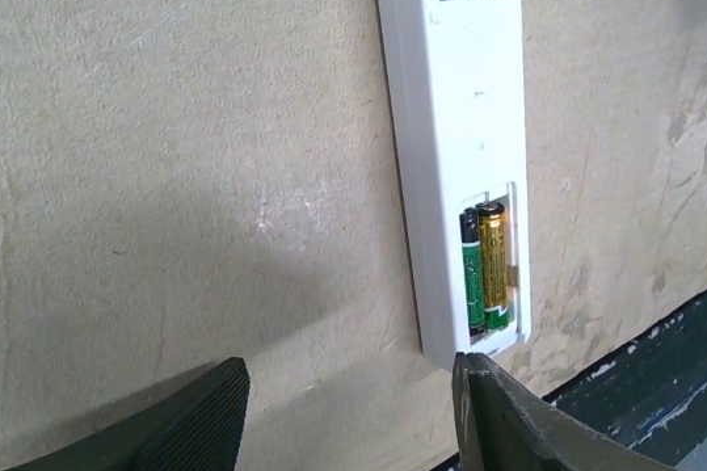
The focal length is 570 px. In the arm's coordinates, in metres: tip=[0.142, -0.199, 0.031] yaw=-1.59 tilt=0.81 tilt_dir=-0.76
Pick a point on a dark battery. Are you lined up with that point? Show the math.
Dark battery: pixel (470, 223)
Spot straight below the gripper: (312, 331)
Error right in the picture ~ 0.042 m
Error up in the picture ~ 0.031 m
Picture right, in the arm's axes = (cos(yaw), sin(yaw)) = (cos(-1.59), sin(-1.59)) = (-0.019, -1.000)
Picture up, in the arm's axes = (-sin(yaw), cos(yaw)) = (1.000, -0.019)
Move = error right * picture right + error up * picture up = 0.042 * (-0.019, -1.000) + 0.031 * (1.000, -0.019) = (0.030, -0.043) m
New position = tip + move = (0.142, -0.199) + (0.030, -0.043) = (0.172, -0.242) m
Length of the move = sqrt(0.030**2 + (-0.043)**2) = 0.052 m
Lined up (within 0.02 m)? 0.052 >= 0.02, so no
